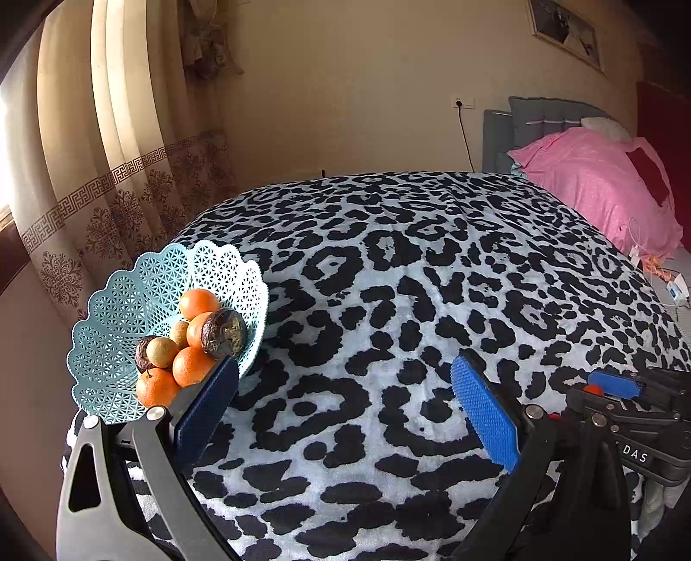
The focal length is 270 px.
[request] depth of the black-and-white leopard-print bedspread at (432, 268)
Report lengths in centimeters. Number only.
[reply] 28.1
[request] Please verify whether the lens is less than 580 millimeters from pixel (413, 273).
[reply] yes
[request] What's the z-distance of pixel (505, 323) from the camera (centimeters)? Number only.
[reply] 21.4
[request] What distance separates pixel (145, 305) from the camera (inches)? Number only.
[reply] 9.3
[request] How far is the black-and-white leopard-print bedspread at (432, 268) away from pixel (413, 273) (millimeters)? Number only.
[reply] 23
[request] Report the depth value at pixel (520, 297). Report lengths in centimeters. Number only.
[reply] 23.4
